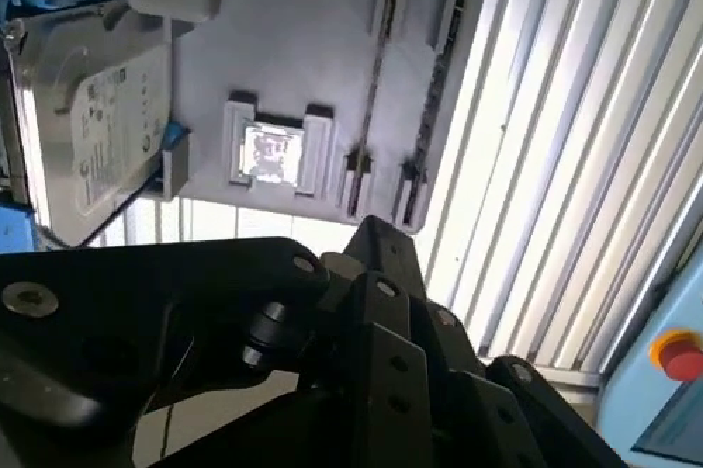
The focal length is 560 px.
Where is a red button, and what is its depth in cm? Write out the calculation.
Location: (679, 353)
Endpoints: (666, 344), (697, 376)
Span in the image = √((697 - 666)² + (376 - 344)²) = 45 px
Real span ≈ 3.0 cm
Depth = focal length × real span / span in the image = 560 × 3.0 / 45 = 37.3 cm
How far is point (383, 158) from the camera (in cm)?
35.2
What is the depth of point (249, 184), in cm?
36.0
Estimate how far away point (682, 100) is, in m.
0.34
